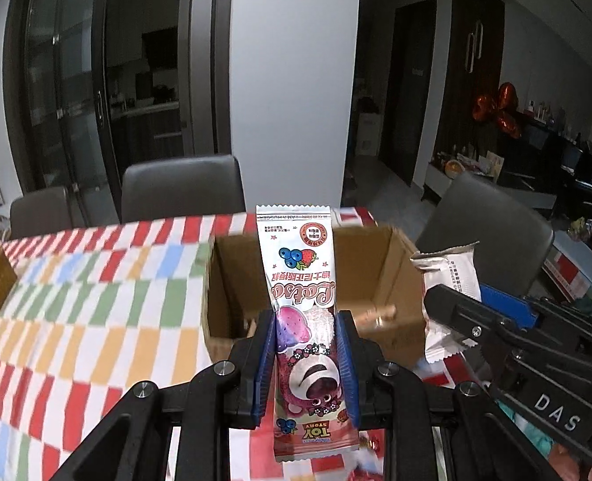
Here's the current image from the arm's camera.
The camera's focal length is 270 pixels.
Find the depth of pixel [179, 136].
about 294.1 centimeters
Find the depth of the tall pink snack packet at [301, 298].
about 12.2 centimeters
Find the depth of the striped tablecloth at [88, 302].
about 39.1 centimeters
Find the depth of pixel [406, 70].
about 248.3 centimeters
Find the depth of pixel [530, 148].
about 205.1 centimeters
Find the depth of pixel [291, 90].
about 115.5 centimeters
